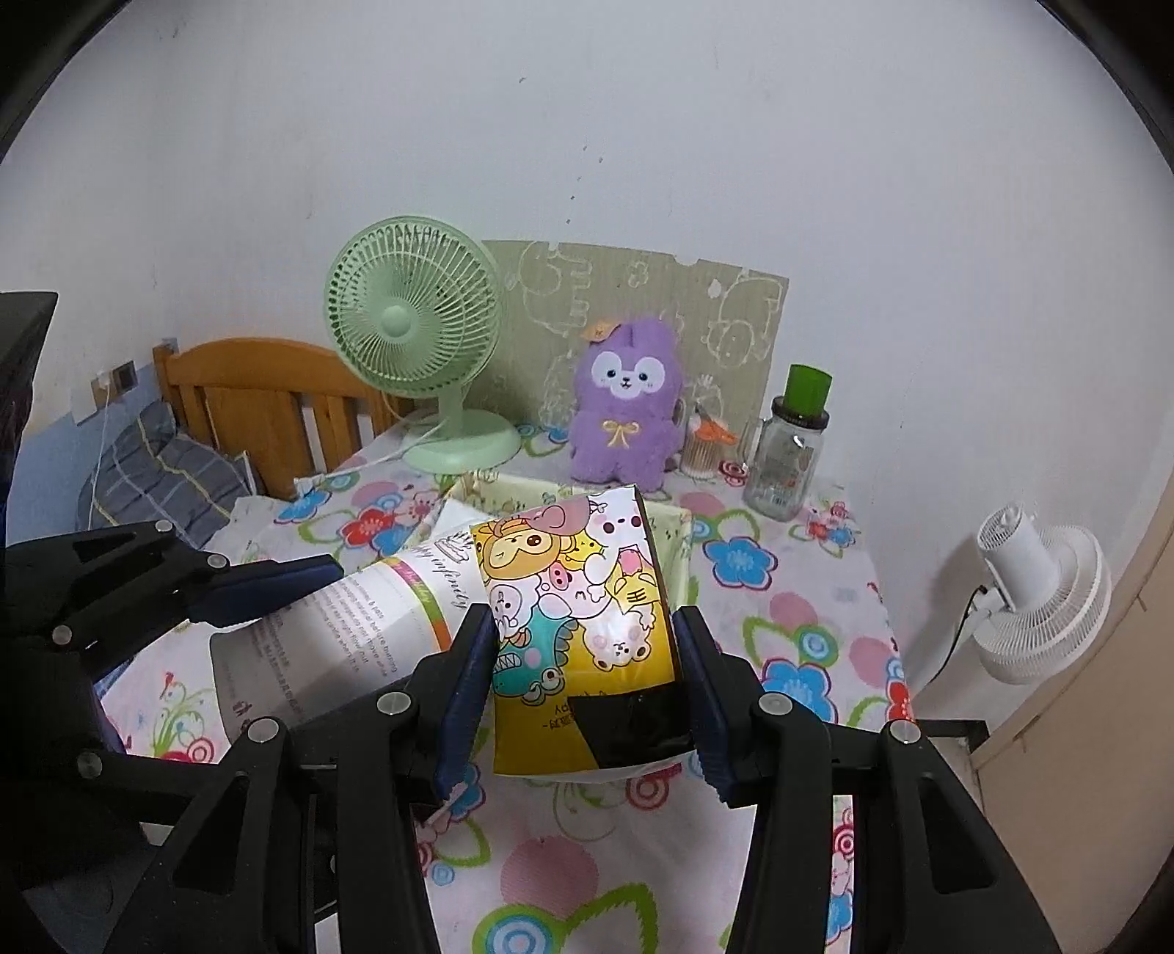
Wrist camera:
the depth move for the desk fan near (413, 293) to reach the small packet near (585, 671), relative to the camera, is closer
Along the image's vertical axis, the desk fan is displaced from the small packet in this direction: up.
